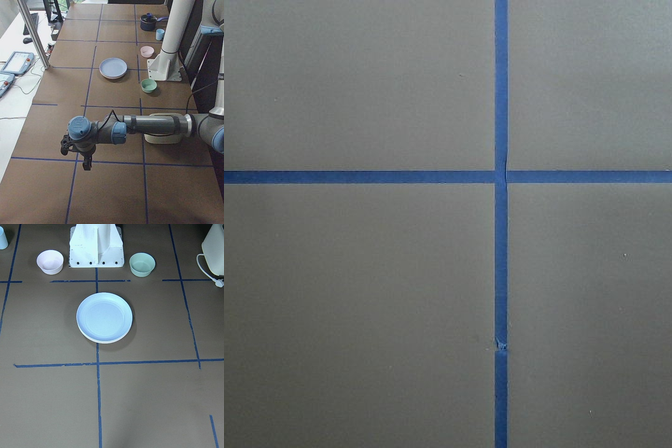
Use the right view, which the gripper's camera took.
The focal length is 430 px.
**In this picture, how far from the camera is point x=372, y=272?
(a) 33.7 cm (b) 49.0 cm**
a

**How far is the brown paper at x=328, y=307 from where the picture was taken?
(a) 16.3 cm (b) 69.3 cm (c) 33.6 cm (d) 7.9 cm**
c

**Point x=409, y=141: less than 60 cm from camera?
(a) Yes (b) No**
a

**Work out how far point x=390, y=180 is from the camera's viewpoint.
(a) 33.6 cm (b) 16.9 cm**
a

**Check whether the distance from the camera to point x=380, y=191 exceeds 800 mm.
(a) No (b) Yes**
a

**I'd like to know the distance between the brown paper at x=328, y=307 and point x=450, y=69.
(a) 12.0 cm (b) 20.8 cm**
b

